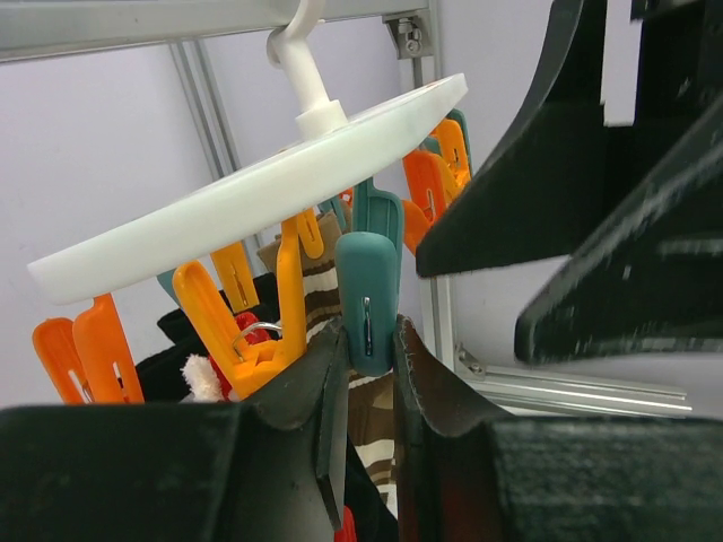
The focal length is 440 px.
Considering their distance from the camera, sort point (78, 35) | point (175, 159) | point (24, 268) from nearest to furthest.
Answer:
point (78, 35) < point (24, 268) < point (175, 159)

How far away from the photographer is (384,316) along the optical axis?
120 millimetres

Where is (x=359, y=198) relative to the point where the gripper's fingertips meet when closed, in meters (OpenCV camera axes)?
(-0.003, -0.039, -0.032)

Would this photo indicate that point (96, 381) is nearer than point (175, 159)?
Yes

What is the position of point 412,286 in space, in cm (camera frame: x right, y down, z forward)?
(6.1, 2.0, 59.5)

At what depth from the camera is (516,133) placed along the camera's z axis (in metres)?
0.156

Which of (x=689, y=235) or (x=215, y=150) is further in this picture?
(x=215, y=150)

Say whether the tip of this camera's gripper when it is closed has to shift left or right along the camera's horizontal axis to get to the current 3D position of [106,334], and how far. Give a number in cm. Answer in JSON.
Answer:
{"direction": "left", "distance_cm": 8.0}

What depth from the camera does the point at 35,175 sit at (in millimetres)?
399

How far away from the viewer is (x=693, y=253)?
0.088 metres

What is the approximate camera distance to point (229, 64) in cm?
55.4

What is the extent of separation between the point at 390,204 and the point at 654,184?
0.061m

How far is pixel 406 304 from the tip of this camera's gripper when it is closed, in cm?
46.9

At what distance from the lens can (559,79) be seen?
15.3 centimetres

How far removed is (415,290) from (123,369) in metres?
0.482

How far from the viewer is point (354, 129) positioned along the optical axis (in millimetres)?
92

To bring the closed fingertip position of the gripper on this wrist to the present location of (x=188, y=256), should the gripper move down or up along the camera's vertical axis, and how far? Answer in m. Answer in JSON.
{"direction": "up", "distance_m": 0.022}

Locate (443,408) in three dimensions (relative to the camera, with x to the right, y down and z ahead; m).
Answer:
(0.013, 0.023, 0.074)

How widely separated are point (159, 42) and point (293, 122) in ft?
1.452

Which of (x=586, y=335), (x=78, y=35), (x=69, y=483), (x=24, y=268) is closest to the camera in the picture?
(x=69, y=483)

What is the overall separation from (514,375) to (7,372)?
1.839 ft

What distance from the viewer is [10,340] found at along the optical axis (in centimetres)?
38.4

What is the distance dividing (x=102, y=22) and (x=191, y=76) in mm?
493

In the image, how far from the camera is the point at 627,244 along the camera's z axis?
8.5cm

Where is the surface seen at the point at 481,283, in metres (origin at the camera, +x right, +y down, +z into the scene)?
(0.148, 0.016, 0.572)

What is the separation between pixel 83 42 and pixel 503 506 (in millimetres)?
138

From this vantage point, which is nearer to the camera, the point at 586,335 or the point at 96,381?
the point at 586,335
